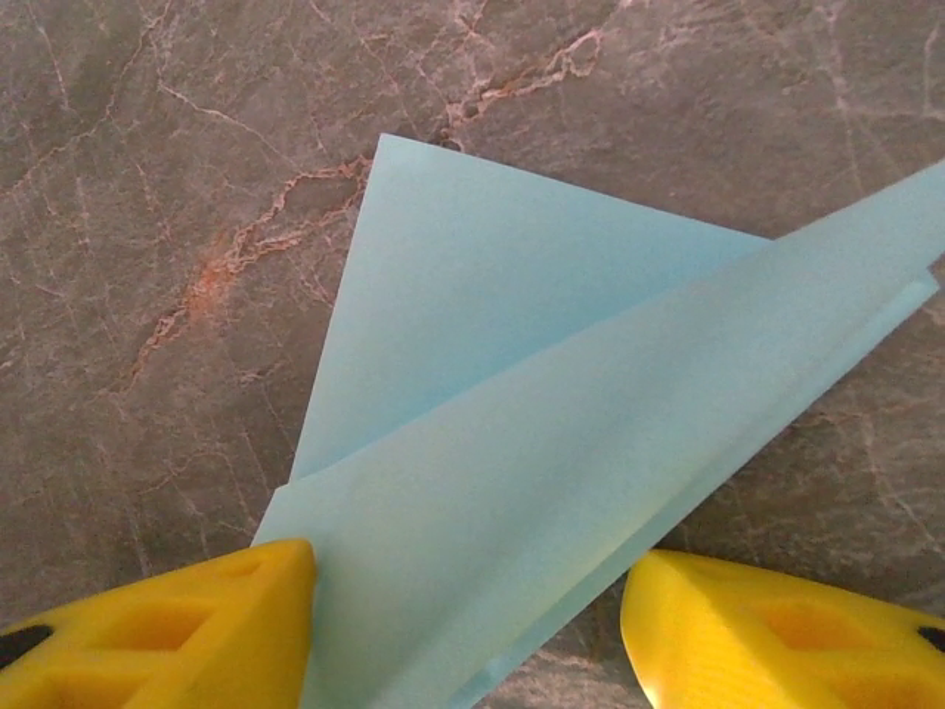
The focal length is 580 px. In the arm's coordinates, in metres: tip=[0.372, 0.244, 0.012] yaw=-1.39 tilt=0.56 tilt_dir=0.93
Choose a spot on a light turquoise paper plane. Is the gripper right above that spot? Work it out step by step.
Light turquoise paper plane: pixel (555, 361)
Where the gripper would land: (480, 566)
Error right in the picture ~ 0.011 m
Error up in the picture ~ 0.034 m
Picture right, in the arm's axes = (cos(yaw), sin(yaw)) = (cos(-1.39), sin(-1.39)) = (0.180, -0.984)
Picture up, in the arm's axes = (-sin(yaw), cos(yaw)) = (0.984, 0.180)
Move = error right * picture right + error up * picture up = 0.011 * (0.180, -0.984) + 0.034 * (0.984, 0.180) = (0.035, -0.005) m
New position = tip + move = (0.372, 0.244) + (0.035, -0.005) = (0.407, 0.239) m
Distance to move = sqrt(0.035**2 + (-0.005)**2) = 0.035 m
Lined up (within 0.02 m)? 0.035 >= 0.02, so no
